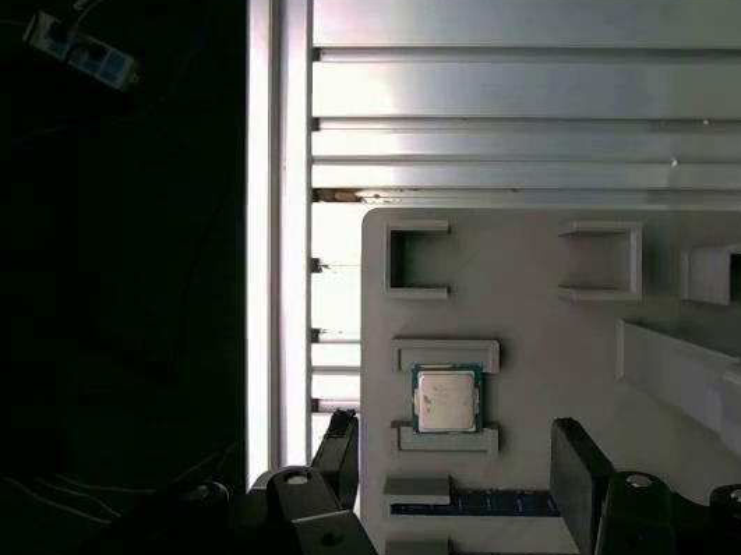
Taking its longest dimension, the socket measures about 0.256 metres.
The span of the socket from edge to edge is 0.073 metres.
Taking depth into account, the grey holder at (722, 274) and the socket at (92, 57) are 1.302 metres apart.
